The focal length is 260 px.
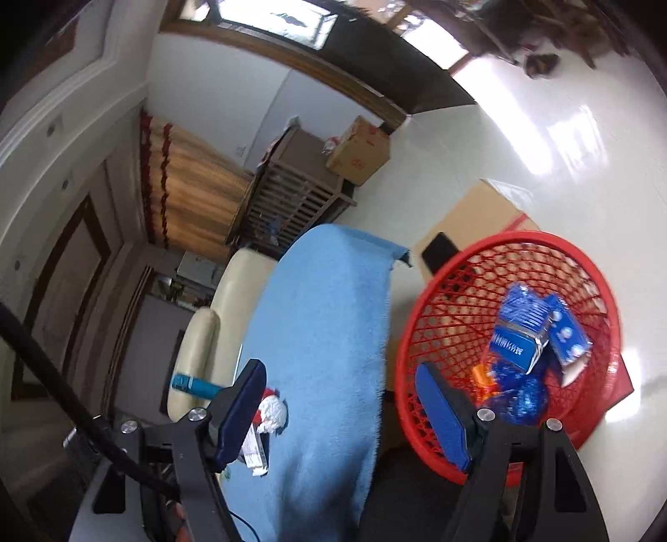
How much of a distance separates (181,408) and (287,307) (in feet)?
2.271

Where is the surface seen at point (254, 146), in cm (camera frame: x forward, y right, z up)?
(237.8, -91.5, 162.8)

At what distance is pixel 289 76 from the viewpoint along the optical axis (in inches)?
64.07

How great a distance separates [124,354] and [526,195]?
551.5 cm

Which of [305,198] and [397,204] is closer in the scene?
[397,204]

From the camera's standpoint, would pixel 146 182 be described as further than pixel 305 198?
Yes

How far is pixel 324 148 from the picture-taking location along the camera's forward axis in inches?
84.54

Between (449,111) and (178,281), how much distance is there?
198.57 inches

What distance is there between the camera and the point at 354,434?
245mm

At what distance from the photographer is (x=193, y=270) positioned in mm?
4297

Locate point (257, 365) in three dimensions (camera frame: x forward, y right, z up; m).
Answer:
(0.103, -0.034, -0.031)

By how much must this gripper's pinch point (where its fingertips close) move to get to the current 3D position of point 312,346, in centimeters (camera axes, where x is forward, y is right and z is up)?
(27.4, -4.3, -4.7)

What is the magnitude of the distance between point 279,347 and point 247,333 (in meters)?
0.487

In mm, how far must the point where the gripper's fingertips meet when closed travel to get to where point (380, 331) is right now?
171

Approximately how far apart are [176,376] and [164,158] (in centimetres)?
317.0

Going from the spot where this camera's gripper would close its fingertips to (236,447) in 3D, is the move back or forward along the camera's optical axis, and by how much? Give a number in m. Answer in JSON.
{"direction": "back", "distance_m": 0.055}

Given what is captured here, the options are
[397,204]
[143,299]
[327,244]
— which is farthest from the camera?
[143,299]

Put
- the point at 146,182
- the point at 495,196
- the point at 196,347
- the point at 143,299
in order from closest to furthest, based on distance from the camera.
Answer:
the point at 495,196
the point at 196,347
the point at 146,182
the point at 143,299

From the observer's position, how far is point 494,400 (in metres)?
0.230

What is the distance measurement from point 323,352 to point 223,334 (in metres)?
0.810

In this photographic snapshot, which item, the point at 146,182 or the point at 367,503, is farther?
the point at 146,182

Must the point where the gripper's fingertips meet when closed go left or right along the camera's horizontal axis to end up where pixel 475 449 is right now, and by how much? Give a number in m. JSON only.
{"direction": "right", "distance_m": 0.043}

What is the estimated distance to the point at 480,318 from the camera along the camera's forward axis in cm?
29.7

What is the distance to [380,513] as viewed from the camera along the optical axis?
0.206 metres

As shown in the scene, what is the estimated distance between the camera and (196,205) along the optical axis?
3.195 meters

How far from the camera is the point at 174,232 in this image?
12.521ft

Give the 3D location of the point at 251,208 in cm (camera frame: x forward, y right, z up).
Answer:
(234.6, -85.8, 85.1)
